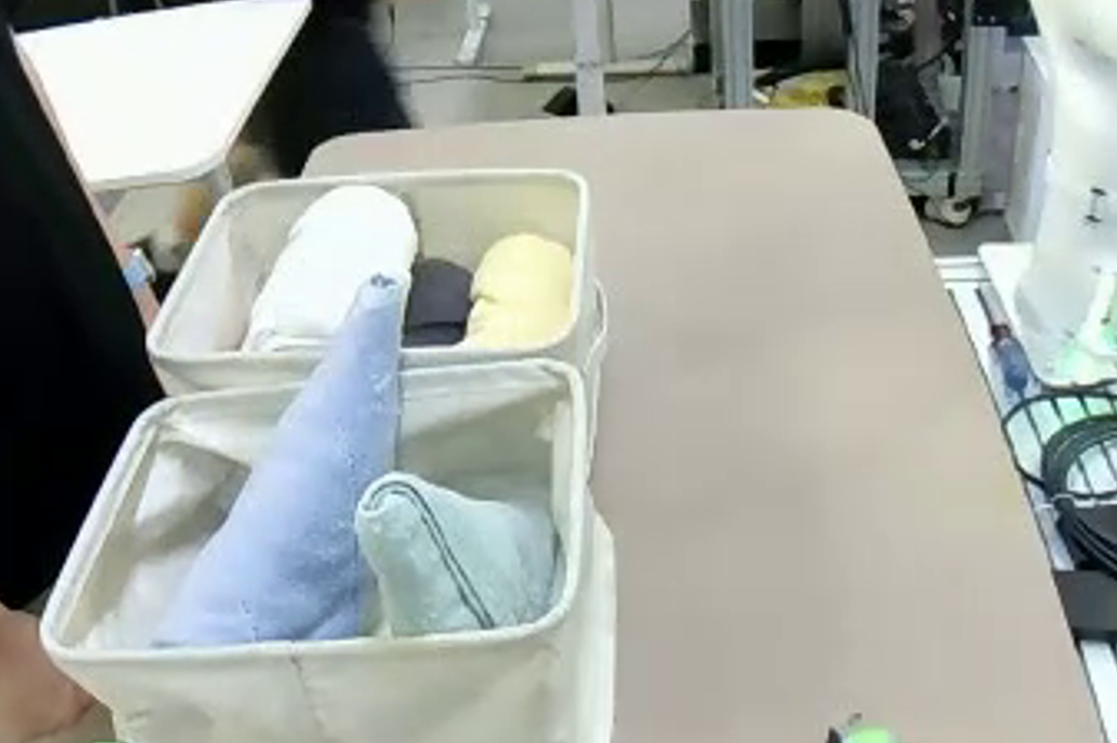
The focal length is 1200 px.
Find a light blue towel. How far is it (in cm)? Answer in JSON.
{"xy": [459, 562], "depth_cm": 54.8}
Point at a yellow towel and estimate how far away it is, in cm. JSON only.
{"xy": [525, 276], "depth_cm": 84.5}
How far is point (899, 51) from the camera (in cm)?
263.6
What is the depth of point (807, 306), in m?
0.933
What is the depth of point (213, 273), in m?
0.863
